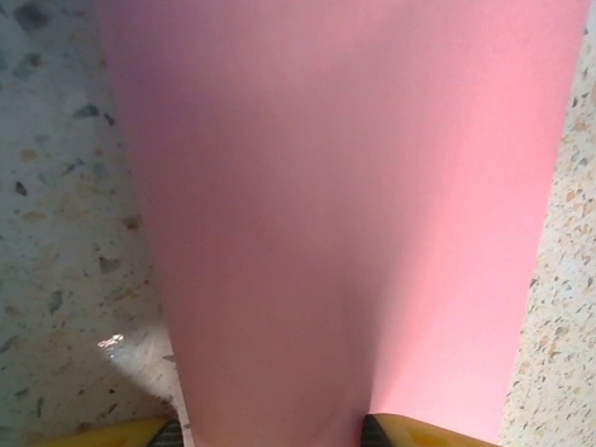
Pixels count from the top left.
Does the gap between the lens and the surface at <190, 398> exceed 54 mm? Reply YES or NO.
YES
Work out how far the surface at <480, 337> is from the camera's viewpoint. Use millimetres. Use a full sentence.
Looking through the camera, the surface at <480, 337> is about 122 mm away.
What distance separates the surface at <272, 289> from the camera, in millimetres? Use a full sentence.
The camera sees the surface at <272, 289> at a depth of 82 mm.
Is the surface at <290, 200> more distant from the camera than 30 mm? Reply YES or NO.
YES
Which is nearer to the camera, would you say: the surface at <49, 251> or the surface at <530, 100>? Use a full sentence.
Of the two, the surface at <49, 251> and the surface at <530, 100>, the one nearest the camera is the surface at <49, 251>.
For this image, determine the depth of the surface at <472, 58>. Use millimetres. Use a full sentence.
Along the camera's viewing axis, the surface at <472, 58> is 87 mm out.
Estimate the true distance between the surface at <49, 251> and the surface at <272, 289>. Use millimetres. Use a full sentence.
The distance separating the surface at <49, 251> and the surface at <272, 289> is roughly 35 mm.
